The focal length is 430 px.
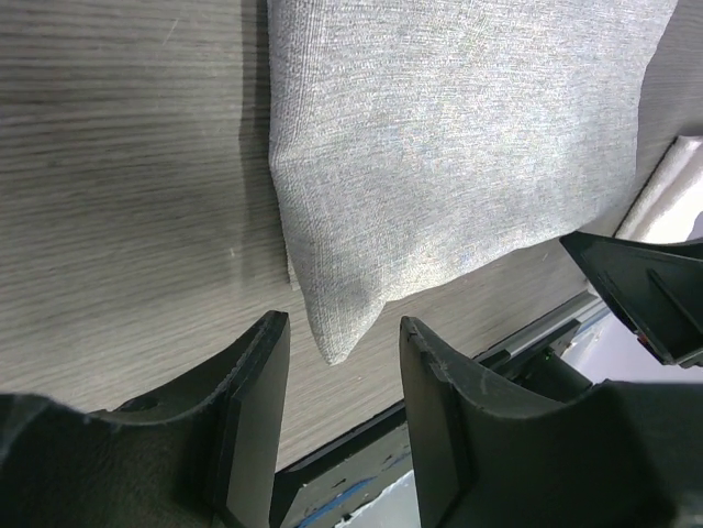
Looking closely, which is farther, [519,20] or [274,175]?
[519,20]

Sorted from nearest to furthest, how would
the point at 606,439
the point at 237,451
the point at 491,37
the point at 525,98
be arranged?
1. the point at 606,439
2. the point at 237,451
3. the point at 491,37
4. the point at 525,98

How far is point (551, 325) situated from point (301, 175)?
43.6cm

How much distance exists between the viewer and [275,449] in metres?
0.116

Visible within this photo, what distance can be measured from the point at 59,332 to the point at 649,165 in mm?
464

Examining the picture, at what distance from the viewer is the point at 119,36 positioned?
9.7cm

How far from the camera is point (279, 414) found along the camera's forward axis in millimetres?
125

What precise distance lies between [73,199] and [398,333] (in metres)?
0.194

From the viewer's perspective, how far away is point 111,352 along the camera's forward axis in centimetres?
14.3

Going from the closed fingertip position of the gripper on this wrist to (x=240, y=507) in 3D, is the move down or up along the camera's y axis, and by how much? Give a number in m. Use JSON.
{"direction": "down", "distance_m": 0.027}

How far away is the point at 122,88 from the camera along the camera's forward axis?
10.3 cm

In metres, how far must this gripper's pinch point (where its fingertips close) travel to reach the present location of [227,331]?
0.052

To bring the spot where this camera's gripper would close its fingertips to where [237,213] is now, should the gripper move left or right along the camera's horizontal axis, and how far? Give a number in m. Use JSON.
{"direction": "left", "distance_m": 0.035}

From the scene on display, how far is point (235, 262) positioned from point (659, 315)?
0.246 m

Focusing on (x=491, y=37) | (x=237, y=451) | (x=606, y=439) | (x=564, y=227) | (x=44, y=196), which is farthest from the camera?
(x=564, y=227)

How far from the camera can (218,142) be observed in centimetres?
12.6

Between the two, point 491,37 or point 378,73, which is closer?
point 378,73

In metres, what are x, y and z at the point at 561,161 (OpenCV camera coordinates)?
(0.120, -0.061, 0.247)

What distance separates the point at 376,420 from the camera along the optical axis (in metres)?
0.329

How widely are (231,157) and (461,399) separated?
98mm

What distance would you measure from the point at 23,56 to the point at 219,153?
0.049 metres

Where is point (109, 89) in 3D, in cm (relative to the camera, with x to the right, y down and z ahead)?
(-5.8, -4.2, 10.1)

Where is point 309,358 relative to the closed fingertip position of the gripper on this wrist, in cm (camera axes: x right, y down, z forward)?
(-1.9, 2.8, 6.9)

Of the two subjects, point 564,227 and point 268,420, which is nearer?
point 268,420

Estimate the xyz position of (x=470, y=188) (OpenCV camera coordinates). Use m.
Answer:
(0.056, -0.037, 0.203)

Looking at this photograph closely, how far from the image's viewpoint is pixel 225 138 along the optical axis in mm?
126

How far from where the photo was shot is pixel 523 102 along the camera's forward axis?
0.653ft
